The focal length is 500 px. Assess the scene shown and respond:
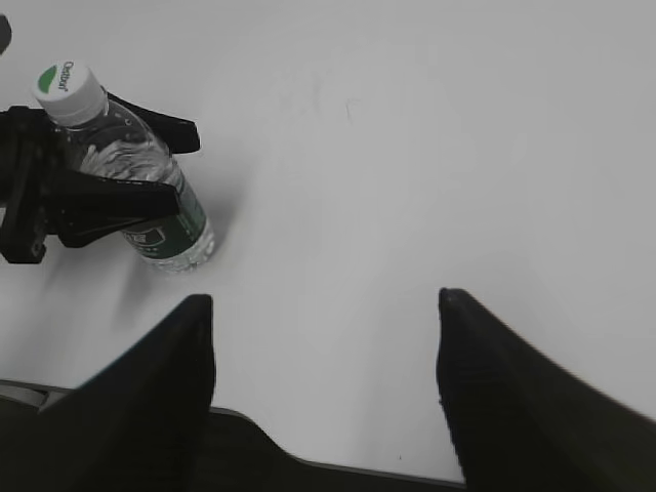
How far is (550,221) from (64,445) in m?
0.385

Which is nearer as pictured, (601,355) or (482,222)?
(601,355)

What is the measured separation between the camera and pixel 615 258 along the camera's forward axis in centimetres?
36.6

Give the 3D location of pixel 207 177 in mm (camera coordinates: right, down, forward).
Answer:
(-113, -45, 463)

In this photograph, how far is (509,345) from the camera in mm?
91

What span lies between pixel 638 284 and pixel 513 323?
0.303 ft

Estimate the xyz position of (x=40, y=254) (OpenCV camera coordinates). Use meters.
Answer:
(-0.168, 0.016, 0.294)

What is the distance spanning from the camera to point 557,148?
432 mm

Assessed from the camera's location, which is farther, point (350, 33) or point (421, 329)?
point (350, 33)

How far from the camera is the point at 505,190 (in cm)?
41.3

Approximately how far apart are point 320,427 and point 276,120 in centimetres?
29.6

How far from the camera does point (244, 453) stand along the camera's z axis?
1.044 ft

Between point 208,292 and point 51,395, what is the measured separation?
128mm

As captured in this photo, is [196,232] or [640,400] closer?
[640,400]

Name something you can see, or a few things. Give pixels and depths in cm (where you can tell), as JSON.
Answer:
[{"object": "dark green label band", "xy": [168, 231]}, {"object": "bottle", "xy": [133, 170], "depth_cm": 32.6}]

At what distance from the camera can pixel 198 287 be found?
0.394 meters

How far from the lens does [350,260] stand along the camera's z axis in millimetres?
392

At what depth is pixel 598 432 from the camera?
2.58 inches
